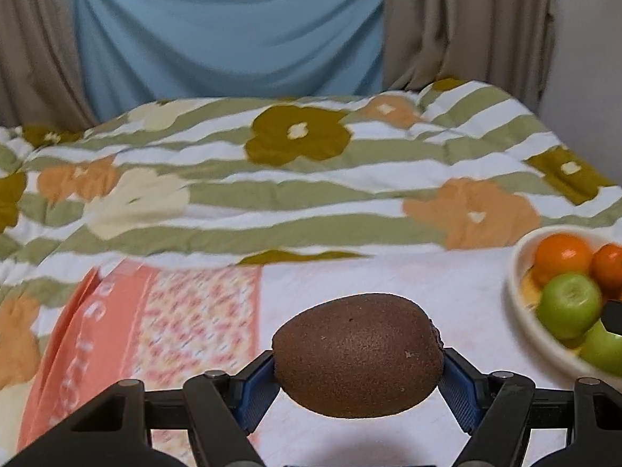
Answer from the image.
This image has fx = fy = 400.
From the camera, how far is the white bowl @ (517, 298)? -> The camera is 29.8 centimeters from the white bowl @ (517, 298).
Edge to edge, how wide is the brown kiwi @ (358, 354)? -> Roughly 6.0 centimeters.
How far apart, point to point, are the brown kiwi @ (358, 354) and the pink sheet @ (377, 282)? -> Looks like 23.1 centimeters.
